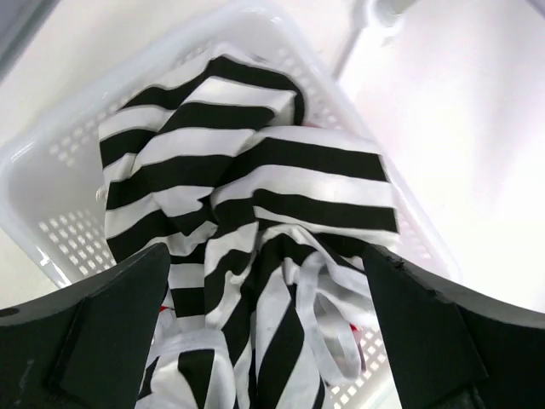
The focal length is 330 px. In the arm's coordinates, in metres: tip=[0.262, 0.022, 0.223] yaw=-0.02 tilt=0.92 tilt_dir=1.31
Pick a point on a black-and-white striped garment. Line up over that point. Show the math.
Black-and-white striped garment: at (266, 208)
Spot straight below the gripper: (243, 240)
Gap right in the image ≈ 0.015 m
Gap up in the image ≈ 0.019 m
Image right, in the arm's axes = (cos(yaw), sin(yaw)) = (cos(-0.02), sin(-0.02)) = (1.000, -0.020)
Image up, in the arm's axes = (-sin(yaw), cos(yaw)) = (0.020, 1.000)
Move = gap right × image right + gap up × image up = 0.015 × (1.000, -0.020) + 0.019 × (0.020, 1.000) = (0.015, 0.019) m
Goal = tip + move = (0.262, 0.022) + (0.015, 0.019) = (0.277, 0.041) m
Length of the move = √(0.015² + 0.019²) = 0.024 m
Lined up before moving (within 0.02 m)? 0.024 ≥ 0.02, so no
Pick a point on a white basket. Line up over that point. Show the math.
White basket: at (52, 215)
Spot straight below the gripper: (243, 240)
Gap right in the image ≈ -0.134 m
Gap up in the image ≈ 0.012 m
Image right, in the arm's axes = (cos(yaw), sin(yaw)) = (cos(-0.02), sin(-0.02)) = (1.000, -0.020)
Image up, in the arm's axes = (-sin(yaw), cos(yaw)) = (0.020, 1.000)
Move = gap right × image right + gap up × image up = -0.134 × (1.000, -0.020) + 0.012 × (0.020, 1.000) = (-0.134, 0.015) m
Goal = tip + move = (0.262, 0.022) + (-0.134, 0.015) = (0.128, 0.037) m
Length of the move = √((-0.134)² + 0.015²) = 0.135 m
Lined up before moving (within 0.02 m)? 0.135 ≥ 0.02, so no
